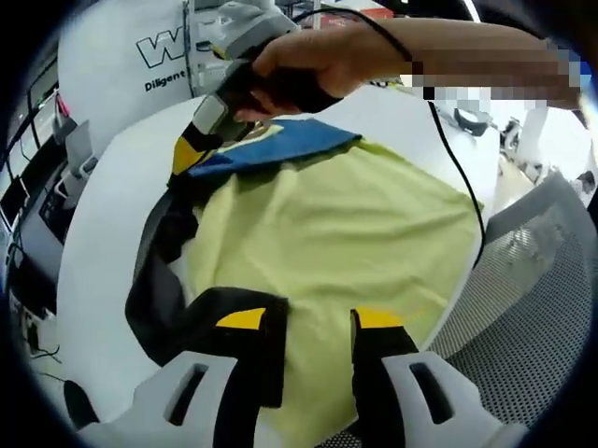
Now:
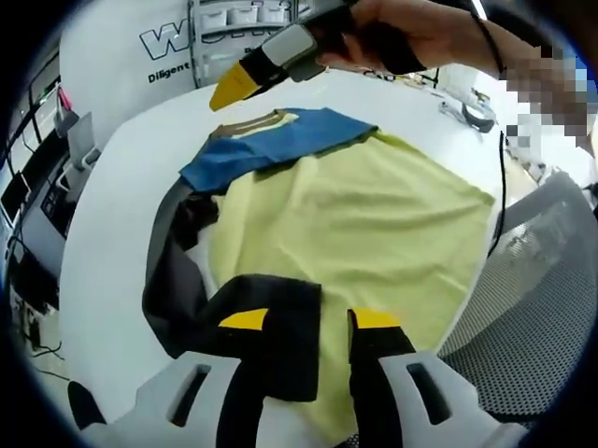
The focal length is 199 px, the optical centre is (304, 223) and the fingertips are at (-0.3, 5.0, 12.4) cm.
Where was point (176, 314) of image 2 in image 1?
[157, 323]
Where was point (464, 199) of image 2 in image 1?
[451, 206]
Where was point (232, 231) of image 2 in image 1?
[209, 245]
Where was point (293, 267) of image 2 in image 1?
[265, 280]
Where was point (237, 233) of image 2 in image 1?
[214, 247]
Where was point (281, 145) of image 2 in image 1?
[262, 156]
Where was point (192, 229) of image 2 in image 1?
[177, 242]
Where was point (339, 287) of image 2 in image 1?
[310, 300]
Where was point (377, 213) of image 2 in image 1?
[353, 225]
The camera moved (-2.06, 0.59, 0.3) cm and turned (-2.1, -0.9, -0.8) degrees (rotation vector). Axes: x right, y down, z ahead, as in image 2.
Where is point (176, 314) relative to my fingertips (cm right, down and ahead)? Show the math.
In image 1: (157, 323)
Lens distortion: too large to triangulate
Depth by eye ≈ 9.7 cm
Right of the camera ≈ -8.1 cm
Down from the camera ≈ 5.7 cm
Offset = (right, down, depth) − fingertips = (-8.1, 5.7, 9.7) − (-0.3, 5.0, 12.4) = (-7.8, 0.7, -2.7) cm
Is that point where the fingertips would close? no
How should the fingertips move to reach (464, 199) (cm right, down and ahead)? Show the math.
In image 1: (451, 206)
Lens distortion: too large to triangulate
Depth by eye ≈ 21.8 cm
Right of the camera ≈ 23.5 cm
Down from the camera ≈ -3.6 cm
Offset = (right, down, depth) − fingertips = (23.5, -3.6, 21.8) − (-0.3, 5.0, 12.4) = (23.8, -8.6, 9.4) cm
Is that point where the fingertips would close? no
